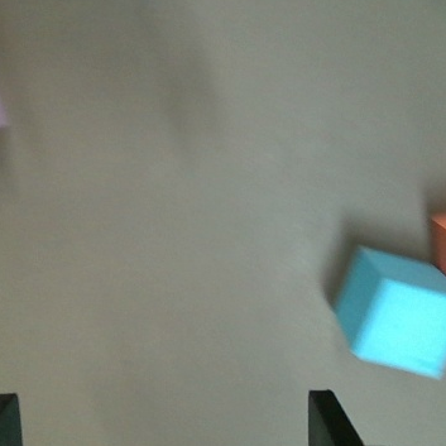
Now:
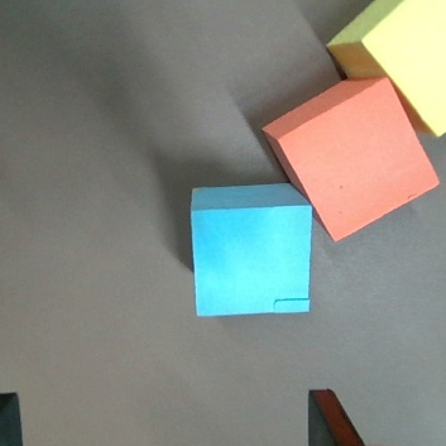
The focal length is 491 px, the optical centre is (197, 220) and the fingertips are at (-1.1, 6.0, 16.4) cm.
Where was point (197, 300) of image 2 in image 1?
[357, 342]
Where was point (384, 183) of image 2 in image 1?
out of view
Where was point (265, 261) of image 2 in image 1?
[422, 332]
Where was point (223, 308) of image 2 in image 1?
[376, 355]
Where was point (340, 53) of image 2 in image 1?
out of view
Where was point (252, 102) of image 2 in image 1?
[433, 195]
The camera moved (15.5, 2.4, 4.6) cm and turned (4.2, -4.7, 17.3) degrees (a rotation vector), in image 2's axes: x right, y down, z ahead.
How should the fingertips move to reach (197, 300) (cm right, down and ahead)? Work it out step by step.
In image 1: (357, 342)
Lens distortion: small
Corrected for the turn = (357, 342) rotated by (-4.2, 4.7, -17.3) degrees = (442, 323)
Parallax in x = 442 - 197 = 245 px
Pixels from centre = 442 - 197 = 245 px
Depth = (focal length · move right - pixels from centre · move ahead) / parallax = (491 · 15.5 - 245 · 4.6) / 245 = (7610.5 - 1127) / 245 = 6483.5 / 245 = 26.5 cm
Right of the camera = (x - centre x) · depth / focal length = (197 - 197) · 26.5 / 491 = 0.0 cm
Down from the camera = (y - centre y) · depth / focal length = (300 - 220) · 26.5 / 491 = 4.3 cm
Offset = (right, down, depth) - fingertips = (0.0, 4.3, 26.5) - (-1.1, 6.0, 16.4) = (1.1, -1.7, 10.1) cm
Would the fingertips close on that exact spot? no
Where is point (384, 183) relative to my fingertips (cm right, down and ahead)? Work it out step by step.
In image 1: out of view, so can't triangulate
Depth by eye ≈ 24.4 cm
Right of the camera = (x - centre x) · depth / focal length = (384 - 197) · 24.4 / 491 = 9.3 cm
Down from the camera = (y - centre y) · depth / focal length = (183 - 220) · 24.4 / 491 = -1.8 cm
Offset = (right, down, depth) - fingertips = (9.3, -1.8, 24.4) - (-1.1, 6.0, 16.4) = (10.4, -7.8, 8.0) cm
Would the fingertips close on that exact spot? no
